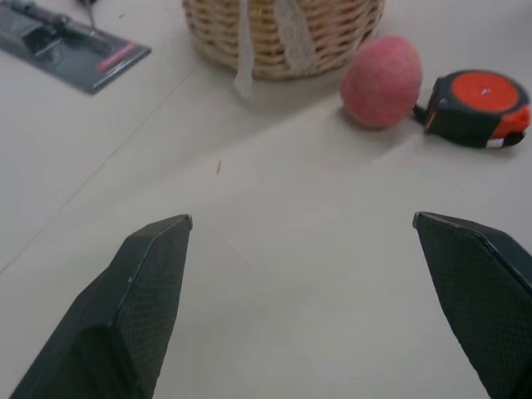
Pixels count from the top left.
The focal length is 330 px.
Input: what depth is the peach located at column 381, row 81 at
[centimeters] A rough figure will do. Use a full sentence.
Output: In camera coordinates, the peach located at column 381, row 81 has a depth of 24 cm.
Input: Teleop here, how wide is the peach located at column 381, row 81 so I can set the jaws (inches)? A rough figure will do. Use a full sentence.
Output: To fit around the peach located at column 381, row 81, the fingers should spread 2 in.
